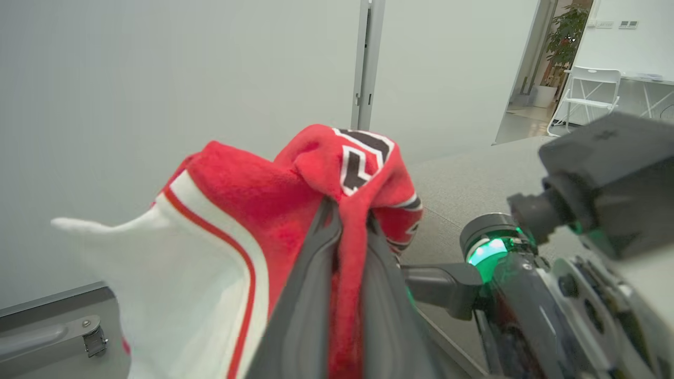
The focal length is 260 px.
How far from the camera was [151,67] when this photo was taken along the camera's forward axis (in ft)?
1.623

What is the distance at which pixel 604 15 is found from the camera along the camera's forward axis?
2483mm

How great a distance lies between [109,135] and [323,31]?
1.782ft

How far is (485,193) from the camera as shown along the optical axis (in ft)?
1.769

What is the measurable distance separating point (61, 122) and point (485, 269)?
2.248 feet

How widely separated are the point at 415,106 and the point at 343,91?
1.154ft

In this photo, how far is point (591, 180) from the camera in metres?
0.073

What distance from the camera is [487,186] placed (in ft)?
1.876

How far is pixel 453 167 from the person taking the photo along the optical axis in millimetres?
663

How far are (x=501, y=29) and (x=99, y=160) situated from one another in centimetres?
149.0

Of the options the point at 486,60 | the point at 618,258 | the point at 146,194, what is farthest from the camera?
the point at 486,60

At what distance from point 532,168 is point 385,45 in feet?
1.817

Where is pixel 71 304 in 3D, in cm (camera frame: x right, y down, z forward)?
(-66.9, 31.4, 60.0)

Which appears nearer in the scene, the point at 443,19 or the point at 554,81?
the point at 443,19

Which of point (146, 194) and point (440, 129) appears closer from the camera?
point (146, 194)

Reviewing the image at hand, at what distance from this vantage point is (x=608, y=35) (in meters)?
2.485

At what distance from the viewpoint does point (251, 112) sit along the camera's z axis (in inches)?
25.42

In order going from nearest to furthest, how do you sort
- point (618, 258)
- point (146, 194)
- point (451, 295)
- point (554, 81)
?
point (618, 258), point (451, 295), point (146, 194), point (554, 81)

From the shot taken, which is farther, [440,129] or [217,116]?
[440,129]

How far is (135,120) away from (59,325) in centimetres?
44.5

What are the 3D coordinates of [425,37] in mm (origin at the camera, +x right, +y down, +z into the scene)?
(303, -493, 885)

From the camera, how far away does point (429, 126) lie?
1.086m

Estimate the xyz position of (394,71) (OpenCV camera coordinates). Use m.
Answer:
(0.188, -0.364, 0.863)
